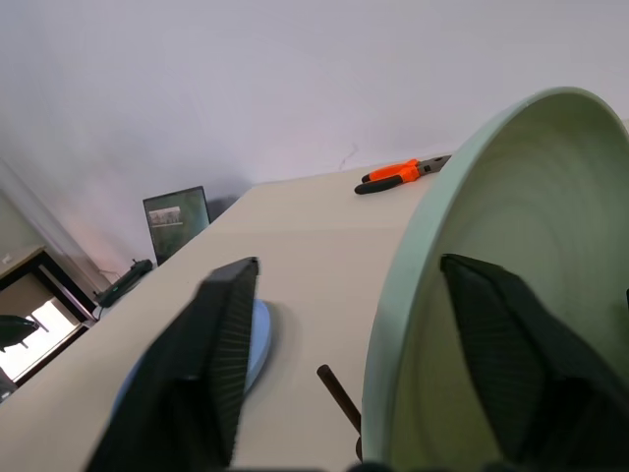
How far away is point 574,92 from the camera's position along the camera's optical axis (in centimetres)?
14.5

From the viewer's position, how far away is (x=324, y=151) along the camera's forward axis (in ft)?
2.380

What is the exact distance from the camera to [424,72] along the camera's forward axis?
52.8cm

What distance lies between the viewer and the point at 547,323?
71 mm

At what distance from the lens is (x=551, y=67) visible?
43.8 centimetres

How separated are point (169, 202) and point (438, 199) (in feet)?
3.276

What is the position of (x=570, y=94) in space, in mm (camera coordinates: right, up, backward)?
(98, 53, -144)

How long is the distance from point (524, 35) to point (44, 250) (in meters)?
1.784

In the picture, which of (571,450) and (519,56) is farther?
(519,56)

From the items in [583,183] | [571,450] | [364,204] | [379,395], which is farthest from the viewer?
[364,204]

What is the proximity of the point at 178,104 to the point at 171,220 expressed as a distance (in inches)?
12.34

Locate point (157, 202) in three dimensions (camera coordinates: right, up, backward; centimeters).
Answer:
(-41.1, 9.4, -104.2)

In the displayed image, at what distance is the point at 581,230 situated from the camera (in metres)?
0.174

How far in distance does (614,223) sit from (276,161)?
683mm

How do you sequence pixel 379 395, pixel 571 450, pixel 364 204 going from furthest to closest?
pixel 364 204
pixel 379 395
pixel 571 450

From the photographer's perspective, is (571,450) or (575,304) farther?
(575,304)

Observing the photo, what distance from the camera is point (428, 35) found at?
49.5 cm

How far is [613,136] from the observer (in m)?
0.160

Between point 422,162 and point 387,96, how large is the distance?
4.55 inches

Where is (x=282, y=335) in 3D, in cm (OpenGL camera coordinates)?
(-2.9, -10.3, -40.4)

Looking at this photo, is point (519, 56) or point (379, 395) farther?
point (519, 56)

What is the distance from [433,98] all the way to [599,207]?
41.4cm

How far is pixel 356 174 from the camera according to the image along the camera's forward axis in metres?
0.680
